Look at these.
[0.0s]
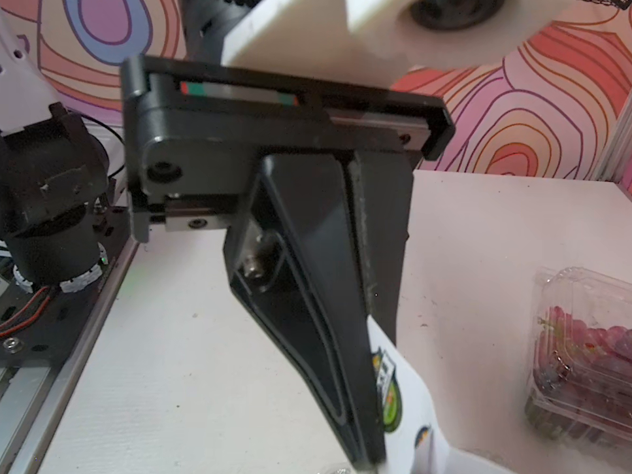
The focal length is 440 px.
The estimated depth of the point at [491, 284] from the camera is 48.3 centimeters.
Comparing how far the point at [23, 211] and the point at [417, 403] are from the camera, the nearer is the point at [417, 403].
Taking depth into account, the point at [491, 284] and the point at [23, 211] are 43.2 centimeters apart.
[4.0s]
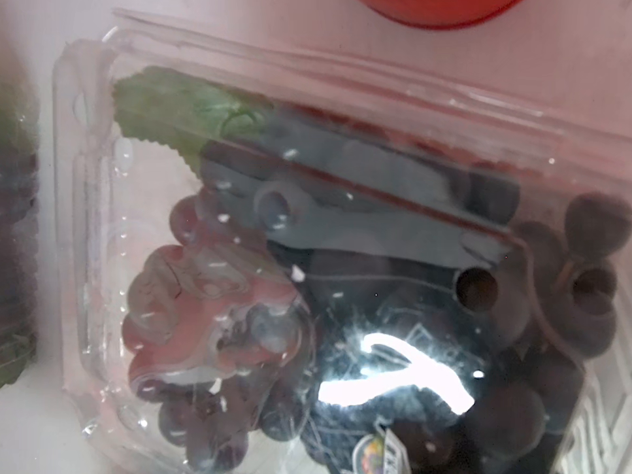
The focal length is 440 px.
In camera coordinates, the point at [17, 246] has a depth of 30.5 centimeters.
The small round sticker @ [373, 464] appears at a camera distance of 10.1 centimeters.
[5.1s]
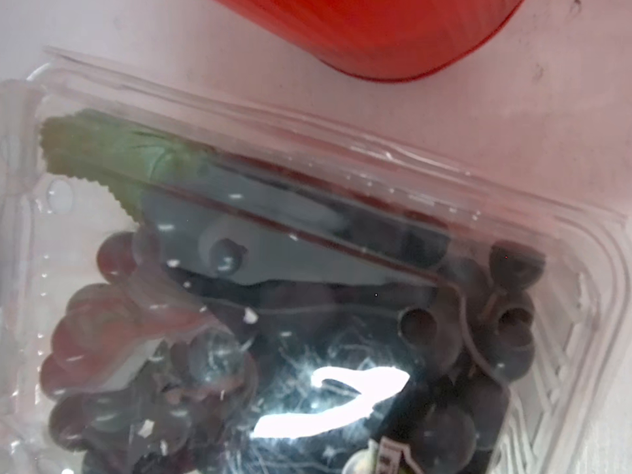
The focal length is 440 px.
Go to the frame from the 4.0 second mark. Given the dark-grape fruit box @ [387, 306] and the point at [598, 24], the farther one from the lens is the point at [598, 24].
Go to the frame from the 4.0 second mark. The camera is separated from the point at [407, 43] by 15.3 centimeters.
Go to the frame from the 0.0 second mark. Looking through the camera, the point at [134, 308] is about 45.3 centimeters away.
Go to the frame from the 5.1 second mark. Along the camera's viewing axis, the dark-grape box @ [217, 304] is 12.5 centimeters out.
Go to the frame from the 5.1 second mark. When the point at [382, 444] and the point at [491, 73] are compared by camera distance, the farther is the point at [491, 73].
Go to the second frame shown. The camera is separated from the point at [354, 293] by 10.2 centimeters.
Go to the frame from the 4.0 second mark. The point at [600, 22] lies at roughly 11.7 centimeters from the camera.
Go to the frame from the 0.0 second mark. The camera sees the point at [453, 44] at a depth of 8.5 centimeters.
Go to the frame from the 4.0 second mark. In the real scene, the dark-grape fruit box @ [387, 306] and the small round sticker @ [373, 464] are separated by 3.6 centimeters, point to point.
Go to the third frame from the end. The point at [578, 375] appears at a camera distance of 32.0 centimeters.
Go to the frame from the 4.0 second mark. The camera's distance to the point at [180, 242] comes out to 13.7 centimeters.
